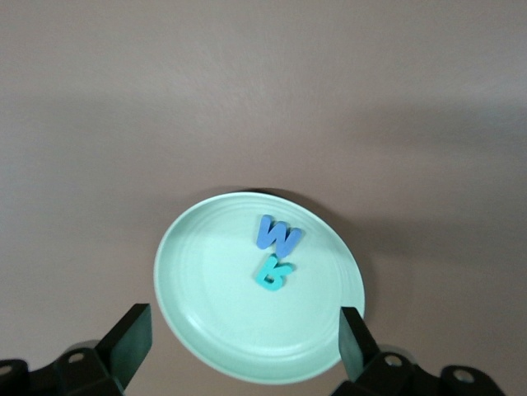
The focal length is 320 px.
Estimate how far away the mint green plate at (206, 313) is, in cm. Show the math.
Real span ≈ 19.8 cm
Edge pixels: (155, 287), (363, 287)
Span in the image = 363 - 155 = 208 px
Distance from the camera = focal length · real span / span in the image = 320 · 19.8 / 208 = 30.5 cm
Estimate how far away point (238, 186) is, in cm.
29.6
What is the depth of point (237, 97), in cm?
27.4
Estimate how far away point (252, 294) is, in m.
0.320
